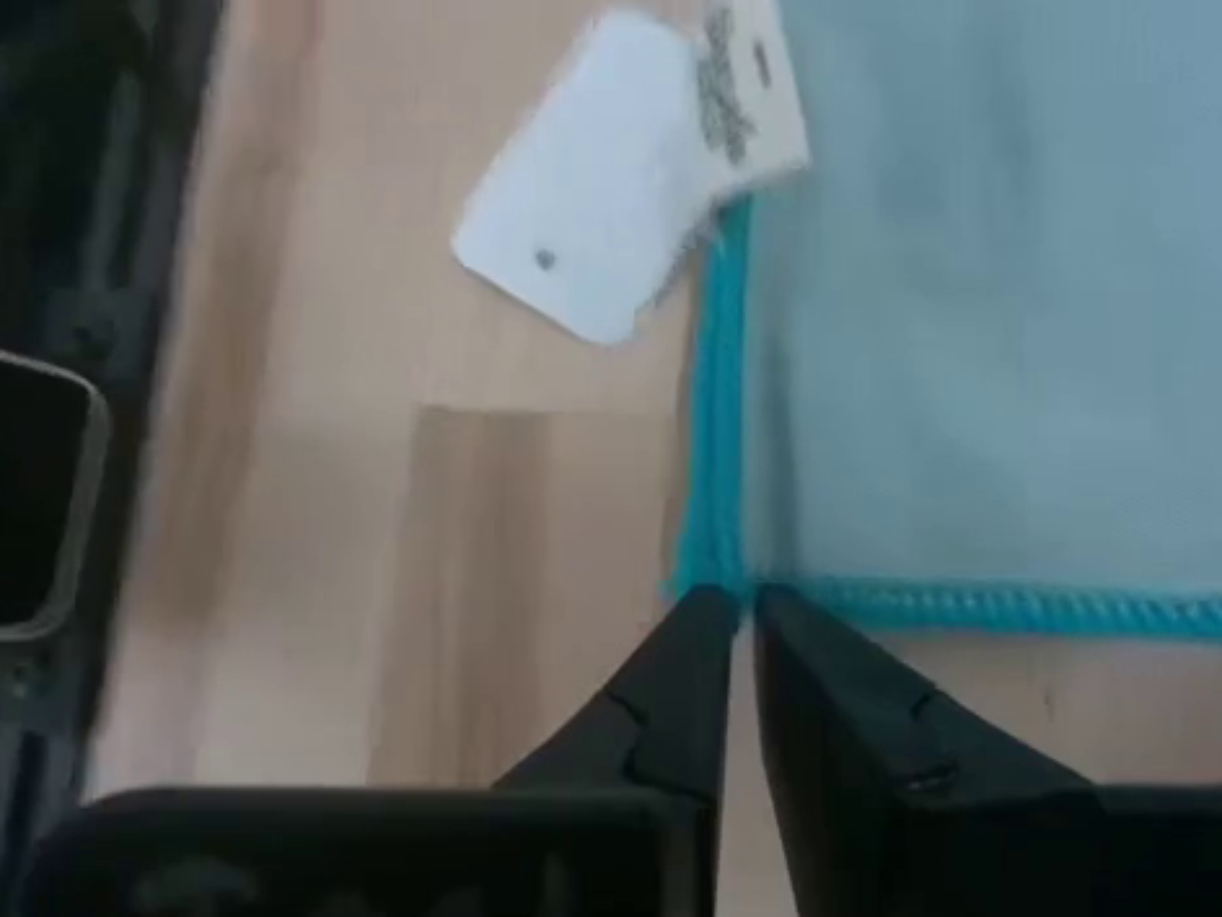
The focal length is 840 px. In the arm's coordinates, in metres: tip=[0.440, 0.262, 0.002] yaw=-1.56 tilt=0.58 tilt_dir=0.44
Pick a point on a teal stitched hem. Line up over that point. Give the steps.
Teal stitched hem: at (881, 604)
Spot straight below the gripper: (746, 612)
Error right in the image ≈ 0.018 m
Error up in the image ≈ 0.002 m
Image right, in the arm's axes = (cos(yaw), sin(yaw)) = (cos(-1.56), sin(-1.56)) = (0.011, -1.000)
Image up, in the arm's axes = (-sin(yaw), cos(yaw)) = (1.000, 0.011)
Move = error right · image right + error up · image up = 0.018 · (0.011, -1.000) + 0.002 · (1.000, 0.011) = (0.002, -0.018) m
New position = tip + move = (0.440, 0.262) + (0.002, -0.018) = (0.442, 0.244) m
Length of the move = √(0.002² + (-0.018)²) = 0.018 m
Lined up already (within 0.02 m)? 0.018 < 0.02, so yes
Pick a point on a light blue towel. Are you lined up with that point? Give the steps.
Light blue towel: at (1088, 371)
Spot straight below the gripper: (746, 612)
Error right in the image ≈ 0.045 m
Error up in the image ≈ 0.033 m
Image right, in the arm's axes = (cos(yaw), sin(yaw)) = (cos(-1.56), sin(-1.56)) = (0.011, -1.000)
Image up, in the arm's axes = (-sin(yaw), cos(yaw)) = (1.000, 0.011)
Move = error right · image right + error up · image up = 0.045 · (0.011, -1.000) + 0.033 · (1.000, 0.011) = (0.033, -0.045) m
New position = tip + move = (0.440, 0.262) + (0.033, -0.045) = (0.473, 0.217) m
Length of the move = √(0.033² + (-0.045)²) = 0.056 m
Lined up (within 0.02 m)? 0.056 ≥ 0.02, so no
